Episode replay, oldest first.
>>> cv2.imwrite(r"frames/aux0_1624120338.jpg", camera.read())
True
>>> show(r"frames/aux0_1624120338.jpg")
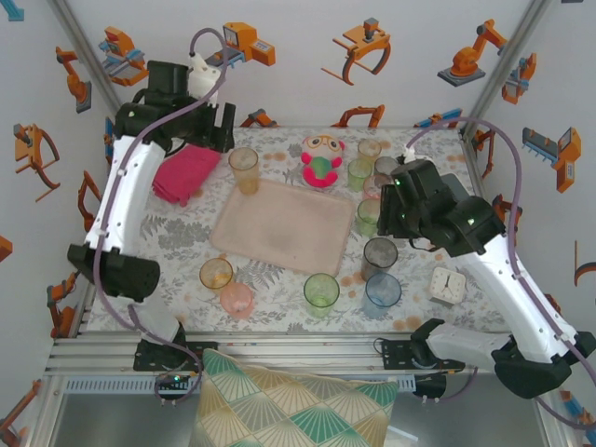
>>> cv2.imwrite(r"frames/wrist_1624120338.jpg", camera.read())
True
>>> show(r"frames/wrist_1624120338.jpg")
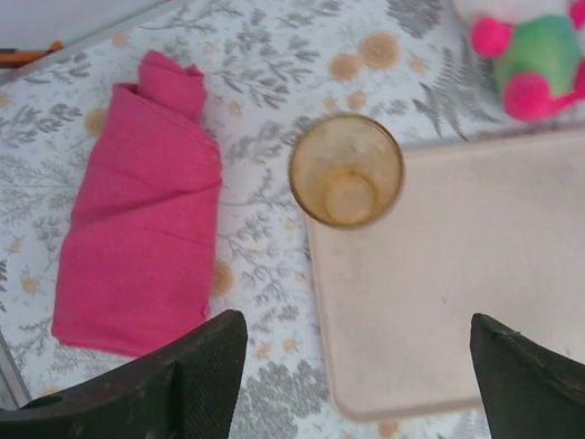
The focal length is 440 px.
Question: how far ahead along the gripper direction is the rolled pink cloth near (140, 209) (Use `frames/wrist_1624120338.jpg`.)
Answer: 19.7 centimeters ahead.

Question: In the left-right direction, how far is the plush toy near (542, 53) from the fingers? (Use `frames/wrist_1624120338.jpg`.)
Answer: Best guess: 16.5 centimeters to the right.

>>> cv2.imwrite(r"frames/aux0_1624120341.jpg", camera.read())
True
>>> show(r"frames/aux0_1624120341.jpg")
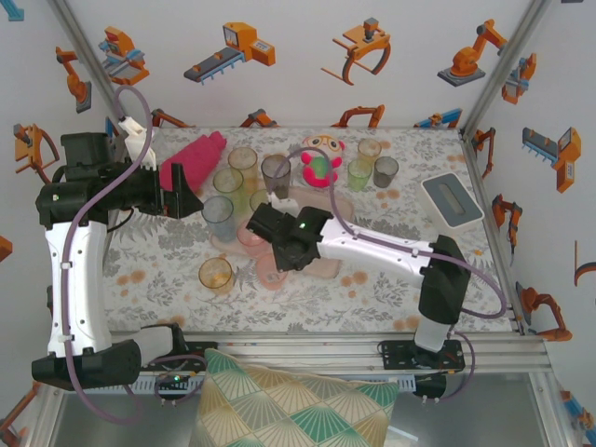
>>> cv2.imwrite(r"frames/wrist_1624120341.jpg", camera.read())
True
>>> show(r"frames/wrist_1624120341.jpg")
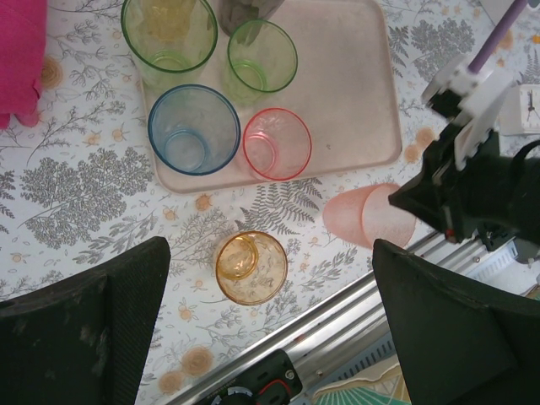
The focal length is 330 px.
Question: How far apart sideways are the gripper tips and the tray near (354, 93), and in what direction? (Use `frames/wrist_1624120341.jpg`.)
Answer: Just about 13.1 centimeters to the right.

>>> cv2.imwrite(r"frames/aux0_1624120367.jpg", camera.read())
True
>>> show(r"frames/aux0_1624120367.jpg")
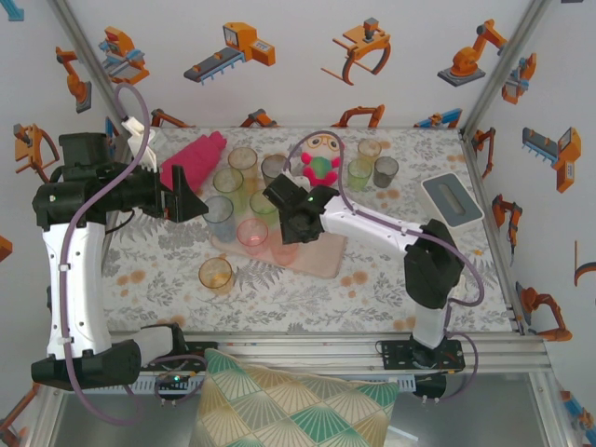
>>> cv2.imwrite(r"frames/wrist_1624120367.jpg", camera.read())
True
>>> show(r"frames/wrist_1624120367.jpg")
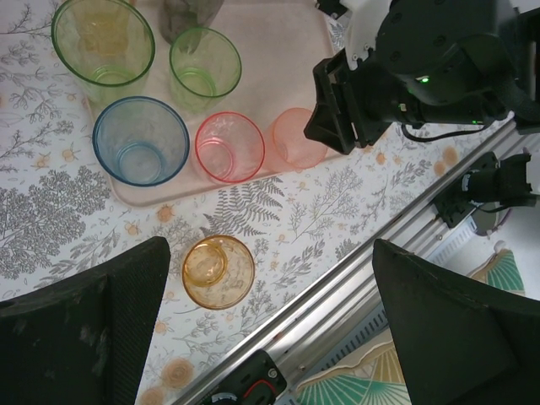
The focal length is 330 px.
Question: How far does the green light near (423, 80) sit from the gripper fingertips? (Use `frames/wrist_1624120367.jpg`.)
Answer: About 15.2 centimeters from the green light near (423, 80).

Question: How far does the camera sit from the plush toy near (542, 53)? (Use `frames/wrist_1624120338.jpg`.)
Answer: It's 39.1 centimeters away.

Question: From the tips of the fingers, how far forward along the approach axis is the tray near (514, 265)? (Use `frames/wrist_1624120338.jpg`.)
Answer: 21.3 centimeters.

